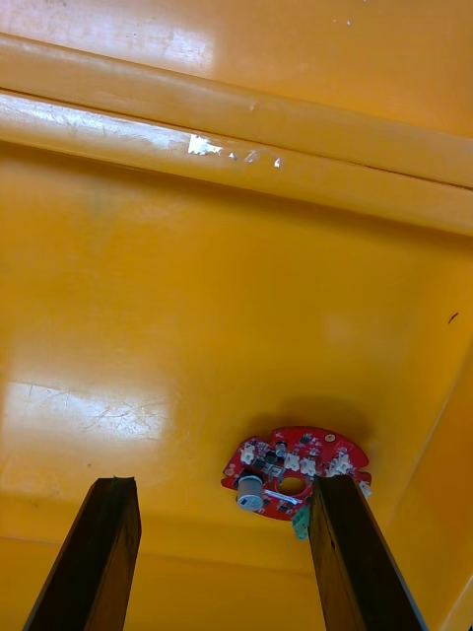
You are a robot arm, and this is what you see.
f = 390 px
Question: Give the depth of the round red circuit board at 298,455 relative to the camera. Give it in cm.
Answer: 24 centimeters

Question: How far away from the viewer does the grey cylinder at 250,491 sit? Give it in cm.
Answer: 24 centimeters

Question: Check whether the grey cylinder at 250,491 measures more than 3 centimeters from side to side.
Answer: no

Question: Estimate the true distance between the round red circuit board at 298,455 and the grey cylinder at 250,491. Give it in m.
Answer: 0.04 meters

